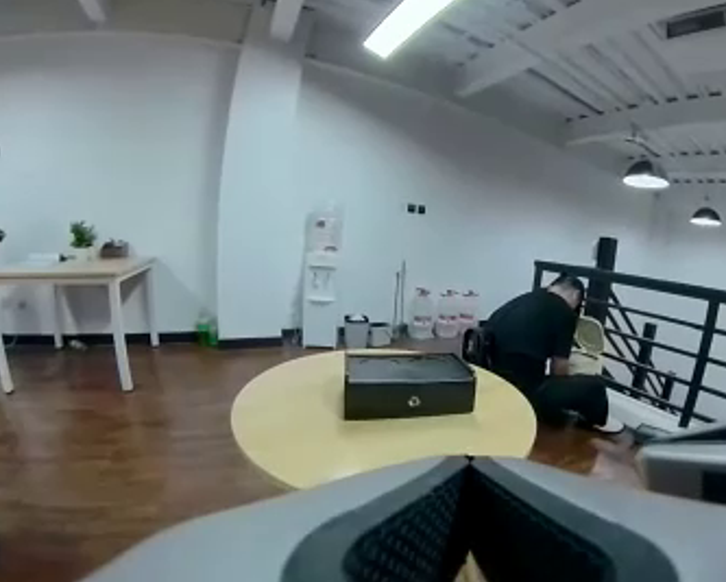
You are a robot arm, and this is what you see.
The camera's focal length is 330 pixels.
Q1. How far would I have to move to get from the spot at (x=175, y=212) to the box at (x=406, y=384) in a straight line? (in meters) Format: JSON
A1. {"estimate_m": 2.88}

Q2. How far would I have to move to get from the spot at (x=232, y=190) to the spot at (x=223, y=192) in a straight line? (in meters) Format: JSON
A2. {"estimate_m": 0.07}

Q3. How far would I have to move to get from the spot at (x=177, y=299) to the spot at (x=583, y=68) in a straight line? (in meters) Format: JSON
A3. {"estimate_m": 4.30}

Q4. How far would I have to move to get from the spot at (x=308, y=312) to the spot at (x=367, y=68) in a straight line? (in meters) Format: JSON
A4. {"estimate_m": 2.36}

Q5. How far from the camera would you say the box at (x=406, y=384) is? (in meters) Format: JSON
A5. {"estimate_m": 0.56}

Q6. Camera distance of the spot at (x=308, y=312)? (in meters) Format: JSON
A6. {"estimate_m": 2.93}

